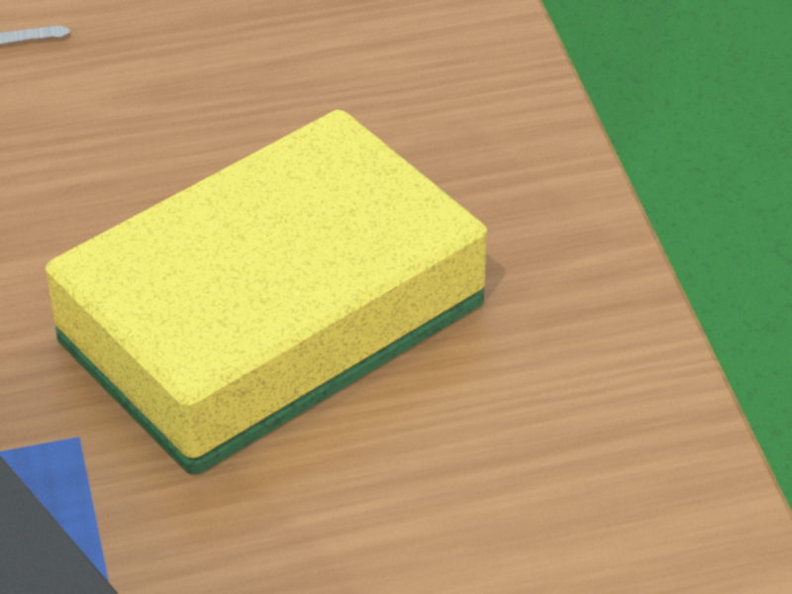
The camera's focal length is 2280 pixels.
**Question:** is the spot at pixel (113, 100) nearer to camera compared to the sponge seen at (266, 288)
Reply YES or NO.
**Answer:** NO

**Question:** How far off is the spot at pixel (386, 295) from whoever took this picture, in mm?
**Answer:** 625 millimetres or so.

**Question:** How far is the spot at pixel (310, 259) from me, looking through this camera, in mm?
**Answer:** Approximately 630 millimetres.

